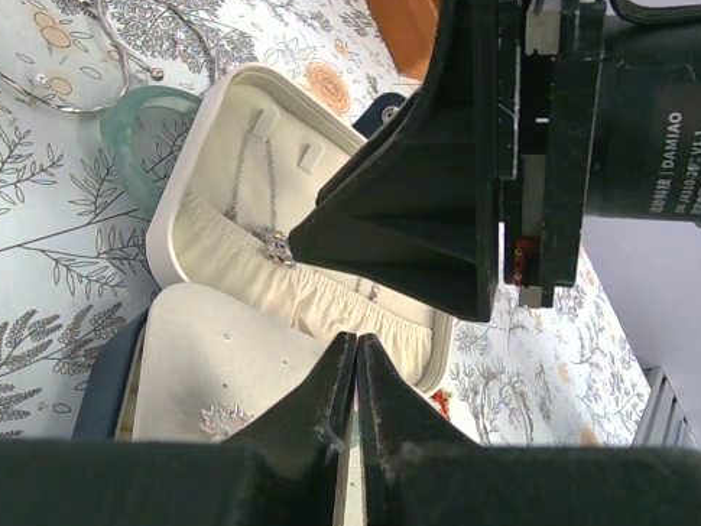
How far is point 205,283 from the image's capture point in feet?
0.70

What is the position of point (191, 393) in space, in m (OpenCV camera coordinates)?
(-0.046, 0.038, 0.163)

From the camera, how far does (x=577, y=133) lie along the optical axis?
130mm

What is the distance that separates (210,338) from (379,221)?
6.7 cm

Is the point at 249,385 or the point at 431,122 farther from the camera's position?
the point at 249,385

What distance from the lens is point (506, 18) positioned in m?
0.12

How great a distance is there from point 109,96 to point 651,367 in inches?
27.64

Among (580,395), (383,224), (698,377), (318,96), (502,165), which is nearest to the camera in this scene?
(502,165)

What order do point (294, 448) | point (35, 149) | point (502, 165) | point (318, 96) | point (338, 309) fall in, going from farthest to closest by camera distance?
point (318, 96) > point (338, 309) > point (35, 149) > point (502, 165) > point (294, 448)

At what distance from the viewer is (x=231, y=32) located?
0.32 meters

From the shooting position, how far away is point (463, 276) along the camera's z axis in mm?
184

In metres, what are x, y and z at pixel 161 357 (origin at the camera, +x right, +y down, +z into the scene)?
(-0.055, 0.028, 0.165)

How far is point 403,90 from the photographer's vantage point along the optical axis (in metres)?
0.46

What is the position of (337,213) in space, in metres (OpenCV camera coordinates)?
(-0.004, -0.016, 0.188)

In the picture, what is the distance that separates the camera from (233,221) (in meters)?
0.23

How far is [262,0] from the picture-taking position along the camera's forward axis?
0.35 metres

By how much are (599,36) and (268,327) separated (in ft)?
0.47

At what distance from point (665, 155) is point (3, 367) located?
0.639ft

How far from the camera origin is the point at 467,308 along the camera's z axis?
0.585ft

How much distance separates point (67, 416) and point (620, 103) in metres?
0.18

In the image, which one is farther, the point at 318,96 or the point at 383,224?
the point at 318,96

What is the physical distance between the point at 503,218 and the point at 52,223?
15.4cm

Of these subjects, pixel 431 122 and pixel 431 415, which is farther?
pixel 431 122
